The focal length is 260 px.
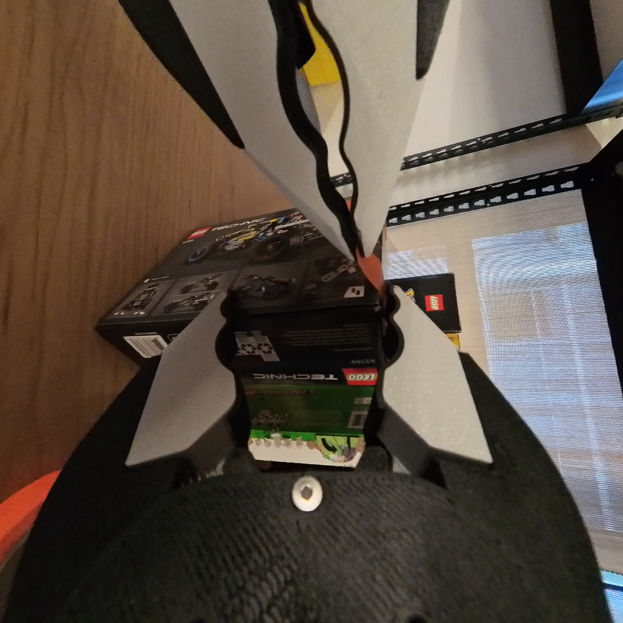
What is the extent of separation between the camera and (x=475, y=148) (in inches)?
22.72

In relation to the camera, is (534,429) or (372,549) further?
(534,429)

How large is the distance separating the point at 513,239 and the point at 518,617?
67.1 centimetres

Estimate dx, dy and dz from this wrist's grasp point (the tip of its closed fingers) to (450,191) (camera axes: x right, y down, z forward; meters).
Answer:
(0.321, -0.261, 0.445)

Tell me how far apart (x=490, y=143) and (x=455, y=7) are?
398 millimetres

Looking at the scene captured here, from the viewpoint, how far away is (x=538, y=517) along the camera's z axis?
50 millimetres

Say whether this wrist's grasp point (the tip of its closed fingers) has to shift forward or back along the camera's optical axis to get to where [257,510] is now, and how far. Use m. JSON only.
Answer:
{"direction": "back", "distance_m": 0.105}

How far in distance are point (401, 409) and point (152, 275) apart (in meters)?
0.214

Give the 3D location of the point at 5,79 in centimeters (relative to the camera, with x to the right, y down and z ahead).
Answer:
(-17.3, -13.1, 14.7)

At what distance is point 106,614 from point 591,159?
32.46 inches

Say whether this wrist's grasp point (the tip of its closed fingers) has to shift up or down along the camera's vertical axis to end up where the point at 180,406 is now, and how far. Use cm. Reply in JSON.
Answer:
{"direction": "down", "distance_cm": 3.9}

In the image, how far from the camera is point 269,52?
71 mm

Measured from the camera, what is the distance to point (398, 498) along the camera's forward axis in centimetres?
4.9

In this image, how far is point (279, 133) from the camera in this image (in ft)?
0.278

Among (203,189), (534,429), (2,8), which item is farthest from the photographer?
(534,429)

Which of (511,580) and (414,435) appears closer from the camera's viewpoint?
(511,580)

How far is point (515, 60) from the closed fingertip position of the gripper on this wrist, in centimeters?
83.1

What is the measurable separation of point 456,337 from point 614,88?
0.537 m

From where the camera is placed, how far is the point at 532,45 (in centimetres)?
57.3

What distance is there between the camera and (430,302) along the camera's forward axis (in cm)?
32.9

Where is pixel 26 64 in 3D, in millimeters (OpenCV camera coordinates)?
(-171, -148, 157)

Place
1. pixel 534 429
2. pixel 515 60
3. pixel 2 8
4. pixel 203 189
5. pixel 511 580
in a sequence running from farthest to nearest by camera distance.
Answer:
pixel 515 60
pixel 534 429
pixel 203 189
pixel 2 8
pixel 511 580

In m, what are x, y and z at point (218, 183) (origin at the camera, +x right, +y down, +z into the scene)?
(-0.115, -0.158, 0.322)

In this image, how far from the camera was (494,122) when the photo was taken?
584 mm

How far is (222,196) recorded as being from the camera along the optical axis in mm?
326

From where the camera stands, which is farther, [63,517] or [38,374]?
[38,374]

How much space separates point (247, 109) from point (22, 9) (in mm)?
208
